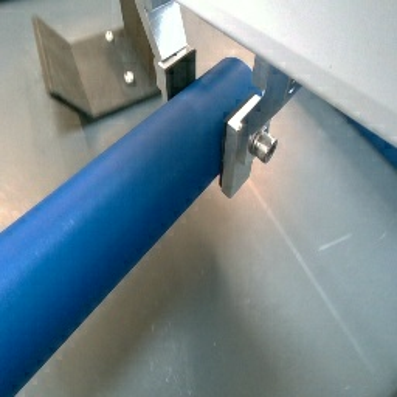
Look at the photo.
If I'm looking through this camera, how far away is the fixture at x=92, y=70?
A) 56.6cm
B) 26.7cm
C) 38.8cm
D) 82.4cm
B

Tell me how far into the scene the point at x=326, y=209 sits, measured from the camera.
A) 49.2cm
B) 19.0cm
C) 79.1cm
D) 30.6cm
B

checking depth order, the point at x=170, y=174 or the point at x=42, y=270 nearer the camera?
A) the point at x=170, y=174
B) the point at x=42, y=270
B

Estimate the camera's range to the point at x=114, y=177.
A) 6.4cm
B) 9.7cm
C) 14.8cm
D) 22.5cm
B

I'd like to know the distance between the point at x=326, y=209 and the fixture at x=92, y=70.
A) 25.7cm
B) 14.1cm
A

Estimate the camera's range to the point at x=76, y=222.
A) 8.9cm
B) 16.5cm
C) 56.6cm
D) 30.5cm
A

